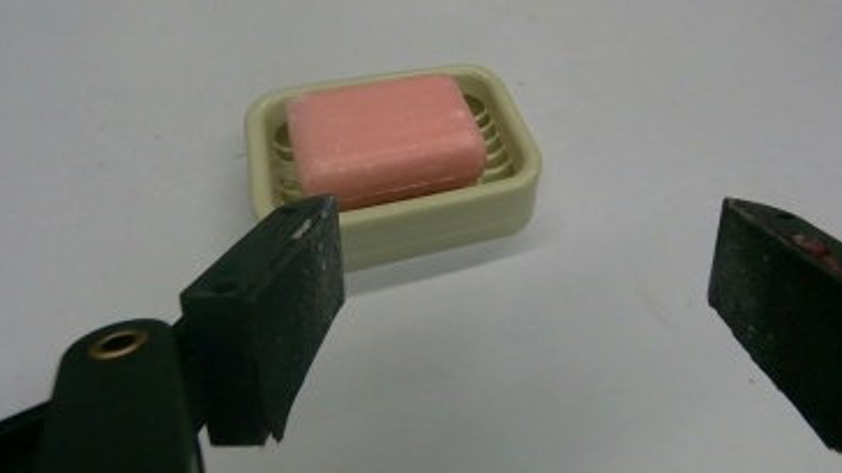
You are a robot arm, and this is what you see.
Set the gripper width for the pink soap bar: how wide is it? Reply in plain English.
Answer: The pink soap bar is roughly 7.3 centimeters across.
